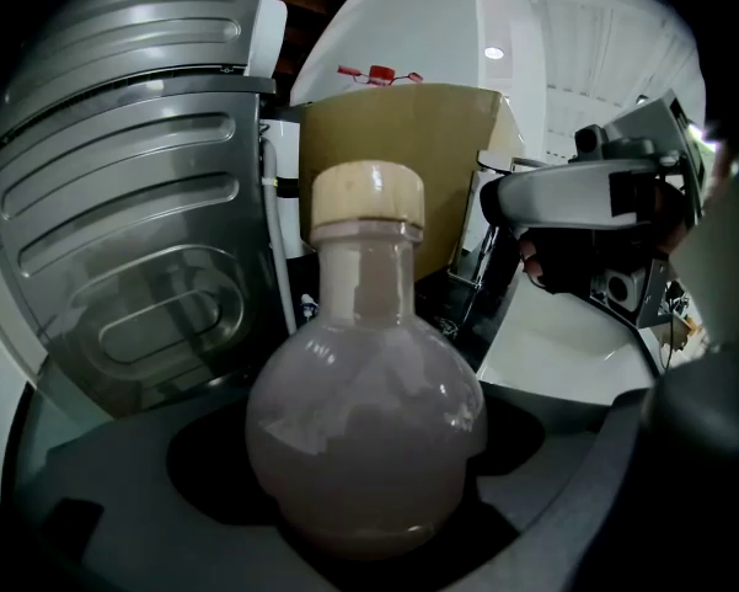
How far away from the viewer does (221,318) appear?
301mm

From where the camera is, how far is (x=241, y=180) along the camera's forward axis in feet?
0.747

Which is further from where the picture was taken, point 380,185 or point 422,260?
point 422,260

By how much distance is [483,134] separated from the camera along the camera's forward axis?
19.2cm

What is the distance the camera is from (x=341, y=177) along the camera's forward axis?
65 mm

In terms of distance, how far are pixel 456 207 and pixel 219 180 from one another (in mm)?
370

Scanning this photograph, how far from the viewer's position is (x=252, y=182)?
242mm

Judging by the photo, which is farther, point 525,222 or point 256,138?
point 256,138

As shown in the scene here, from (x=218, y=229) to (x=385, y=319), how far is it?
0.319m

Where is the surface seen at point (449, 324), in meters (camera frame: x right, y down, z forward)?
(0.077, 0.027, 0.170)

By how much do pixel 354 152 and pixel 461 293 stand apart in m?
0.358

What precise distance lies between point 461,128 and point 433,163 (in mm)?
70

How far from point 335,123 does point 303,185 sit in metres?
0.242

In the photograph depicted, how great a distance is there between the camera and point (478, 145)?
20.4cm

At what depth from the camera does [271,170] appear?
0.272 m

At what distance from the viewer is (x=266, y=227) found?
29.9 centimetres

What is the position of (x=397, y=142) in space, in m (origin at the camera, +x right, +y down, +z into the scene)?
(0.052, -0.273, 0.271)

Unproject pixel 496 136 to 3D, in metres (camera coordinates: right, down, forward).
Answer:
(0.196, -0.243, 0.197)

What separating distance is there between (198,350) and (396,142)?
1.799ft

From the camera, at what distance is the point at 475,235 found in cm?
21.5

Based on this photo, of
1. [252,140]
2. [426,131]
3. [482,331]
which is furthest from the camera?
[426,131]

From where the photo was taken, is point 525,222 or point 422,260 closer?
point 525,222

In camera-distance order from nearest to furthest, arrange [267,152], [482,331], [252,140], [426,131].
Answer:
1. [482,331]
2. [252,140]
3. [426,131]
4. [267,152]
